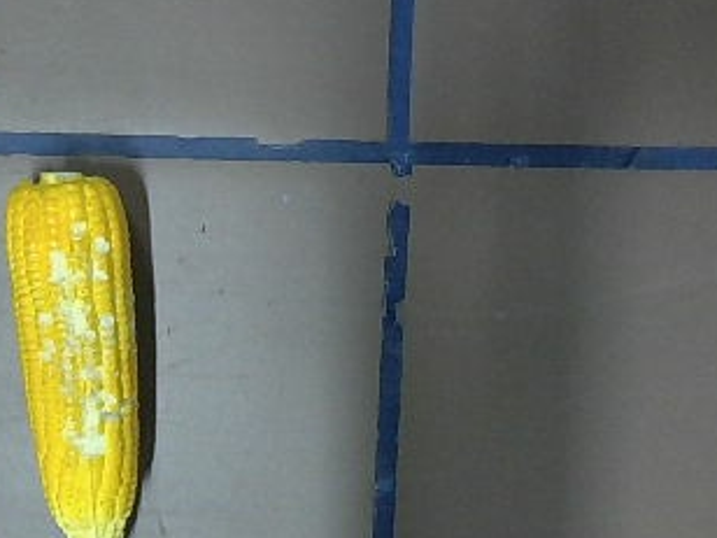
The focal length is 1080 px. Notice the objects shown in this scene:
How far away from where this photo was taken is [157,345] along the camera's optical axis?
48.6cm

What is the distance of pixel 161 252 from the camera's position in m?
0.478

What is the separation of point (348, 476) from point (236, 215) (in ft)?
0.436

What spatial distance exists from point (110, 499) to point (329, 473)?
104 millimetres

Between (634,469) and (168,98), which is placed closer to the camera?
(168,98)

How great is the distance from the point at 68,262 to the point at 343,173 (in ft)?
0.414

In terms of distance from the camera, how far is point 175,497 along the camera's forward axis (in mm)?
501

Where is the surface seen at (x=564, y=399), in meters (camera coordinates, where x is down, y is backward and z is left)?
(0.060, -0.503, -0.094)

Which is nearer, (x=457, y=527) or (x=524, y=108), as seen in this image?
(x=524, y=108)

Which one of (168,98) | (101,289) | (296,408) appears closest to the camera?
(101,289)

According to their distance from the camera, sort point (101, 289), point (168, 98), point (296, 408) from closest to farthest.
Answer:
point (101, 289), point (168, 98), point (296, 408)

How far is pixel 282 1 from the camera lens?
1.512 ft

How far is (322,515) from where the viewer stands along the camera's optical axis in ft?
1.662

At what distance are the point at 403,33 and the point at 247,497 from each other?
222 mm

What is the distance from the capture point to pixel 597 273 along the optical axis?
1.615 ft

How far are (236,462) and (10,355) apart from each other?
11.5 centimetres

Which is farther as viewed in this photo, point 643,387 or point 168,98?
point 643,387

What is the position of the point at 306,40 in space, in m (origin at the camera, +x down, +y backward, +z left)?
(-0.098, -0.464, 0.023)

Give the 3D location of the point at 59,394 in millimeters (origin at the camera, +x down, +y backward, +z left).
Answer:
(52, -440, 124)

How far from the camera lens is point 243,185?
47.5 centimetres

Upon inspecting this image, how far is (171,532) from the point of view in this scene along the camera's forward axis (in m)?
0.504

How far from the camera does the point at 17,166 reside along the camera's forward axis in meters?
0.467

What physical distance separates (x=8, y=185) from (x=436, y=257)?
0.633ft
